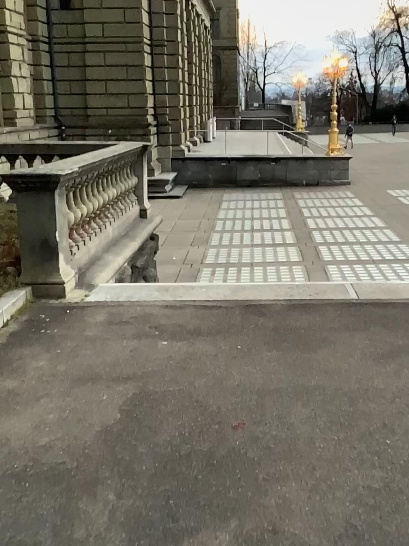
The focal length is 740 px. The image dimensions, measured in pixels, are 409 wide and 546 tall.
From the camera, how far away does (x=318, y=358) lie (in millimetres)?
4731

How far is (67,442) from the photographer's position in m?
3.64

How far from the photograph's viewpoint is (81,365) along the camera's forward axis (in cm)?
466

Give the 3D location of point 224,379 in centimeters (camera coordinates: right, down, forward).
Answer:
(12, 63, 441)

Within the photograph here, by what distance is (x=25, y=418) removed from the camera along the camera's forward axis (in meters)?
3.92

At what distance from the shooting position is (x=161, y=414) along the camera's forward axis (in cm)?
394

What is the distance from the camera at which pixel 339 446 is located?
352 cm

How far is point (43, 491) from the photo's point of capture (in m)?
3.19

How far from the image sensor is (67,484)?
3239 mm

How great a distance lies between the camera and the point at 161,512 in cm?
299
